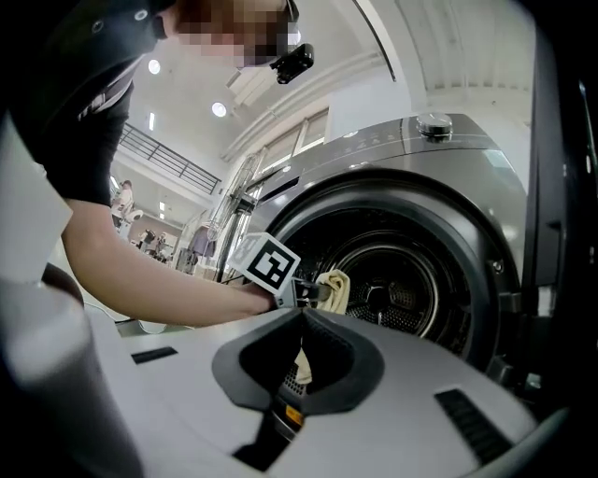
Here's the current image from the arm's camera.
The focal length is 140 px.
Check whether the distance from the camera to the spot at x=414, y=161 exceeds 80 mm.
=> Yep.
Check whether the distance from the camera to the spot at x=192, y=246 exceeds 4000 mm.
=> Nope.
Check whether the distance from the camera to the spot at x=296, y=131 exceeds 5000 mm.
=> Nope.
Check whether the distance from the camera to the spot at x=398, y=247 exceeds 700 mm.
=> Nope.
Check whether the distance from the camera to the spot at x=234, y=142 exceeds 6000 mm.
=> Nope.
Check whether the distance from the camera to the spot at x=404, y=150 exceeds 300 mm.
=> Nope.
